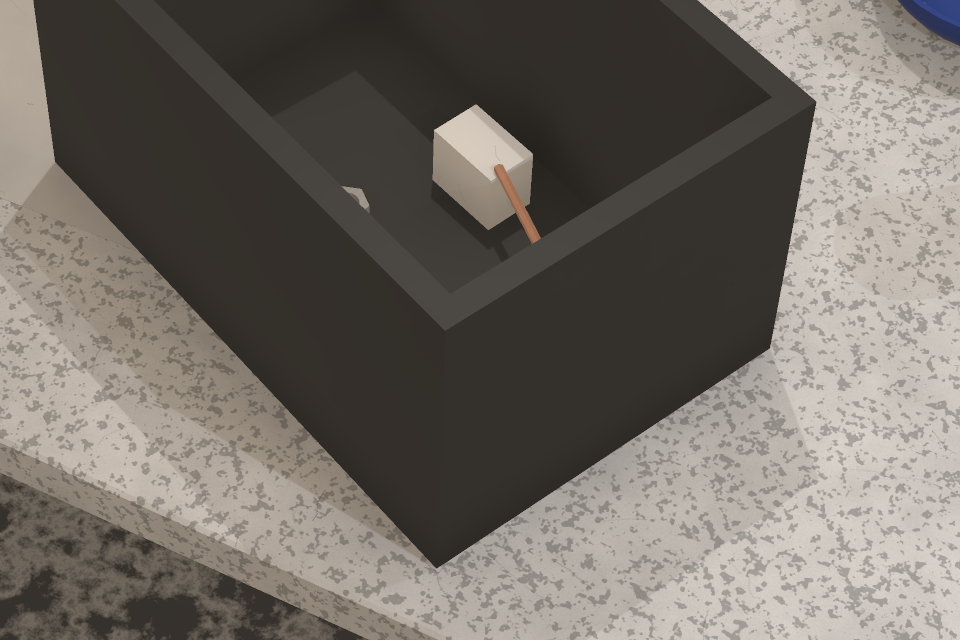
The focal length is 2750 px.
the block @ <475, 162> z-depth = 1.30 metres
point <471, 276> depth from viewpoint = 1.31 metres
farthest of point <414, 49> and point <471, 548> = point <414, 49>
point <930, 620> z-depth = 1.20 metres
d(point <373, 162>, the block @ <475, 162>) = 0.07 metres
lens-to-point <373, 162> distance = 1.35 metres
